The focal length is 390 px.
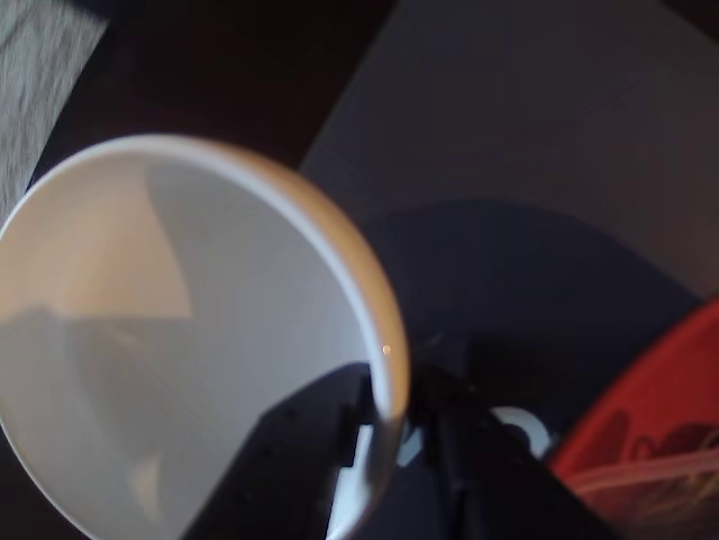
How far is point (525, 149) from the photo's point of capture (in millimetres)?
174

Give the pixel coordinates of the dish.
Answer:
(170,350)

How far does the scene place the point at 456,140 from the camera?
7.02 inches

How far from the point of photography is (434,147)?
18.2 centimetres
